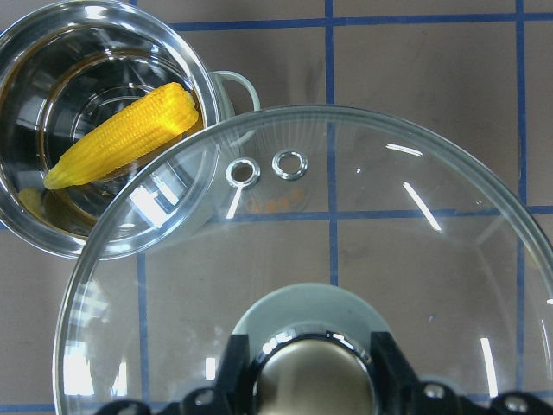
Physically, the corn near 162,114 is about 18.0cm in length.
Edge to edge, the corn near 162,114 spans 4.7cm.
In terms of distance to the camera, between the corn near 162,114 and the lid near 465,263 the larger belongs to the lid.
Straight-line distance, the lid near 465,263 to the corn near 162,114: 37.2cm.
